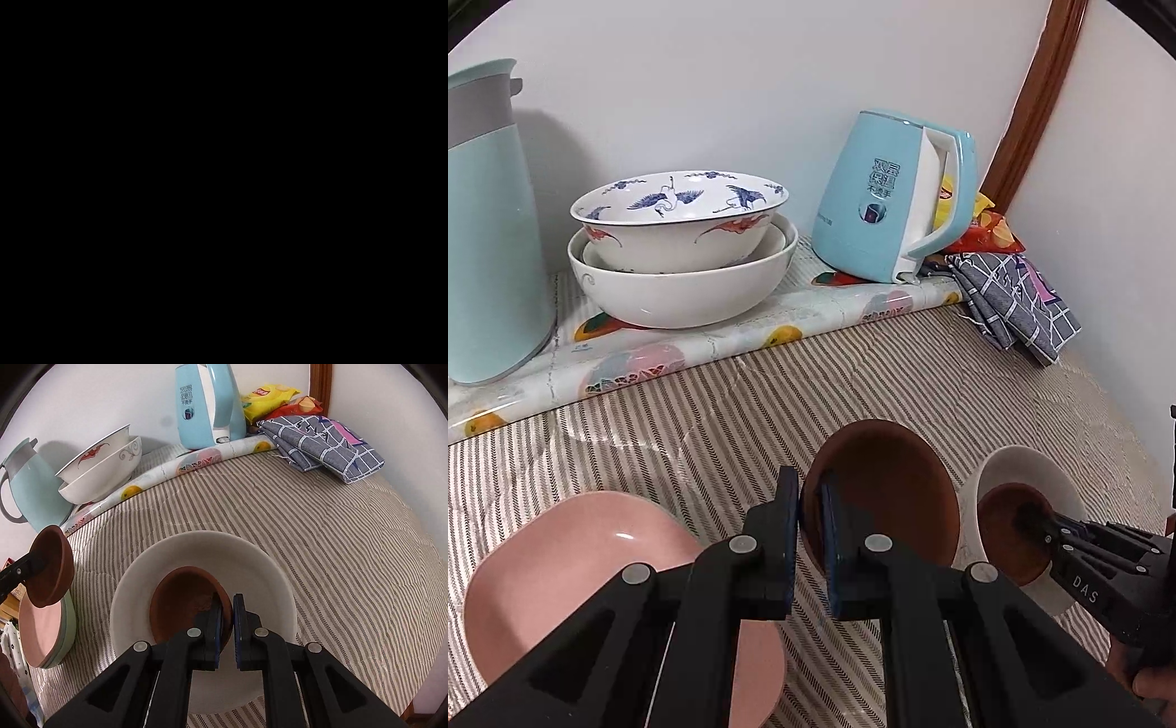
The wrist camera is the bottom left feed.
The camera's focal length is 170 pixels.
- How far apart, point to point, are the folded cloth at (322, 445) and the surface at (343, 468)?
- approximately 5.9cm
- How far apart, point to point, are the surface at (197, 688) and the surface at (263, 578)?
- approximately 9.3cm
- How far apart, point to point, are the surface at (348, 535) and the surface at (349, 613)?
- approximately 10.2cm
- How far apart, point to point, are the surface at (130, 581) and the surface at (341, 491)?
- approximately 31.2cm
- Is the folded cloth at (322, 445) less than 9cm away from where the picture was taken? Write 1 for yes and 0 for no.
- 0
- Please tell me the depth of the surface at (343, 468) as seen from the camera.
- approximately 19.0cm
